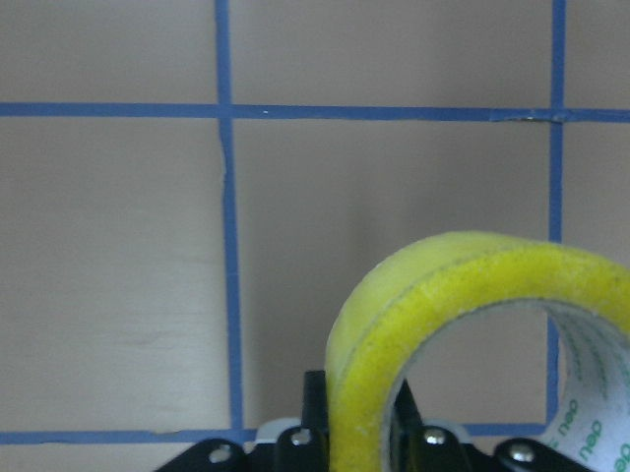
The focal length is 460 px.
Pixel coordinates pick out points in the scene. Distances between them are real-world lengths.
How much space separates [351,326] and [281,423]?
0.186 ft

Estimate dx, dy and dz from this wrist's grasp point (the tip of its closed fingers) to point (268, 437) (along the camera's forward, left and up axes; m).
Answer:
(0.002, 0.030, -0.014)

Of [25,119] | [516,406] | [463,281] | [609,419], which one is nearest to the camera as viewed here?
[463,281]

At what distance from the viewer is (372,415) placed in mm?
125

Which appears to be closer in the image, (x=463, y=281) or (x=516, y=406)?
(x=463, y=281)

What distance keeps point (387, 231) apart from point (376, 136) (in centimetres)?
7.1

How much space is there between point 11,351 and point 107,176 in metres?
0.15

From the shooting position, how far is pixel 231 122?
1.085 feet

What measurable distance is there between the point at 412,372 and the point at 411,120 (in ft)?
0.62

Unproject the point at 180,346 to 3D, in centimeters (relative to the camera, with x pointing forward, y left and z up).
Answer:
(33.7, 10.1, -8.0)

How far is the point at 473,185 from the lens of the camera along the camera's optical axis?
1.116ft

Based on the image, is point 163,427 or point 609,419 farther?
point 163,427

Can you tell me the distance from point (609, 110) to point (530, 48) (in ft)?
0.25

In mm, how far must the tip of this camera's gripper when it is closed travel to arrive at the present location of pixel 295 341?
184

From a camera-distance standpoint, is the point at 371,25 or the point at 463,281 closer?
the point at 463,281

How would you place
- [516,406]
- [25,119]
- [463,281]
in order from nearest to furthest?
[463,281] → [25,119] → [516,406]

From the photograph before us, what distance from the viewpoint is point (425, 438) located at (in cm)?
11.3

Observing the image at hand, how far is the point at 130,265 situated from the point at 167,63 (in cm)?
14.8

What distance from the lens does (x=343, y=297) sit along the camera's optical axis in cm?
34.1

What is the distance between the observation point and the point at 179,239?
33.4cm

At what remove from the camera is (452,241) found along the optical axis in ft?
0.52

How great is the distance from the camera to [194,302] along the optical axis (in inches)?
13.23

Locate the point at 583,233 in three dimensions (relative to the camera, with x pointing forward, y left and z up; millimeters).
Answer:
(346, -201, 3)

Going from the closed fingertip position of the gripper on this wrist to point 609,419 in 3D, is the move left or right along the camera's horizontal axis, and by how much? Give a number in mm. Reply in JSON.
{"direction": "right", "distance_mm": 91}

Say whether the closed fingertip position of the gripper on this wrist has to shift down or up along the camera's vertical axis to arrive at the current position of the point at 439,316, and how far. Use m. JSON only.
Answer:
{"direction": "up", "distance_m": 0.037}

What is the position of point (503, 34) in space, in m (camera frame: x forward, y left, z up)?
(0.334, -0.136, 0.149)

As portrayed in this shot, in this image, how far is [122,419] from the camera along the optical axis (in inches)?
13.31
